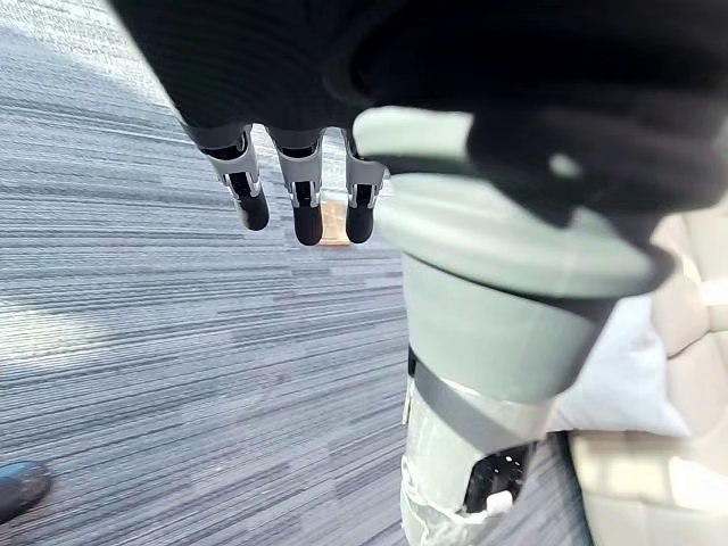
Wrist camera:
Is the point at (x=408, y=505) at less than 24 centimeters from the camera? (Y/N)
Y
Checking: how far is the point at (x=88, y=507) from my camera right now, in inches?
18.3 inches
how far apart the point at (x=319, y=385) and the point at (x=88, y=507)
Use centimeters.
38.3 centimeters
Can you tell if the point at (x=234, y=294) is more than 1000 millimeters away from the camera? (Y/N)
N
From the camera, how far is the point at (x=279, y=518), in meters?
0.611 meters
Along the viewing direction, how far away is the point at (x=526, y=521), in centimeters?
108.4 centimeters
